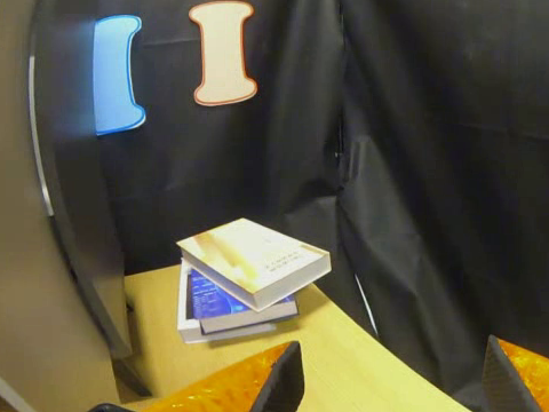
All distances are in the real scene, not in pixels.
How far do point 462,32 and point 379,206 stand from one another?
19.91 inches

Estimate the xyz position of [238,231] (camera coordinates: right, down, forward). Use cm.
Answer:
(-7.3, 5.7, 72.3)

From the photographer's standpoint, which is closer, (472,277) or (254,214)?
(472,277)

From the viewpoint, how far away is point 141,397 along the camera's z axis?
474 millimetres

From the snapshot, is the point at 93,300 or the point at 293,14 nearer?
the point at 93,300

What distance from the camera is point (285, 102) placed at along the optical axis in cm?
91.1

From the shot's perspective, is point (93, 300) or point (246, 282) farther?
point (246, 282)

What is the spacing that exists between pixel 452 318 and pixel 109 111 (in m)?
0.95

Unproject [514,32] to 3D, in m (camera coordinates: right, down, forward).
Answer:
(0.372, -0.336, 0.441)

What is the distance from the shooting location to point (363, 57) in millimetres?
782

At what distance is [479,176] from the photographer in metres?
0.59

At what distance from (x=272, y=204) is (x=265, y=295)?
0.44 metres

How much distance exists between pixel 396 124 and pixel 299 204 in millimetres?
361

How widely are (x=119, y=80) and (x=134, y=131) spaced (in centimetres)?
13.7

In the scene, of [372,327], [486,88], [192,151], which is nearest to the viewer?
[486,88]

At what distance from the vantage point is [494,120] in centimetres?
52.7

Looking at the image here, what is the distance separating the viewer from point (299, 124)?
3.004ft

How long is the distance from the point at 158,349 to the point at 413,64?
0.80m

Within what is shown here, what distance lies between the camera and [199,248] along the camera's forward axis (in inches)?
26.62

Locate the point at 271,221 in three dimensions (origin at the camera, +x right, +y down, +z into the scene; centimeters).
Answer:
(-0.9, 4.7, 99.2)

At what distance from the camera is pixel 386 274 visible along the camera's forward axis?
870 millimetres

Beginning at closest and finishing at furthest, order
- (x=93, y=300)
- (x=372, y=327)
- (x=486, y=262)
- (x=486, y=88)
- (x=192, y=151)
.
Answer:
(x=93, y=300)
(x=486, y=88)
(x=486, y=262)
(x=192, y=151)
(x=372, y=327)

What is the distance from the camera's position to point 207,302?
596 millimetres
